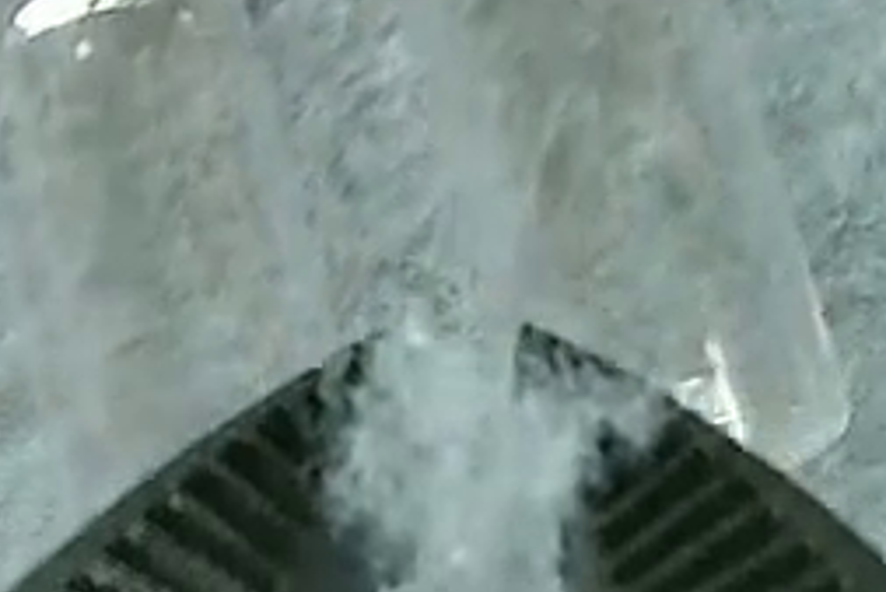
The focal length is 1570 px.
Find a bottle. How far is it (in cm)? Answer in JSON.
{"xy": [625, 211], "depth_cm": 21.0}
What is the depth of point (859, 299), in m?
0.229
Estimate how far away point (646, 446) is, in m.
0.116
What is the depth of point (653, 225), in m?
0.211
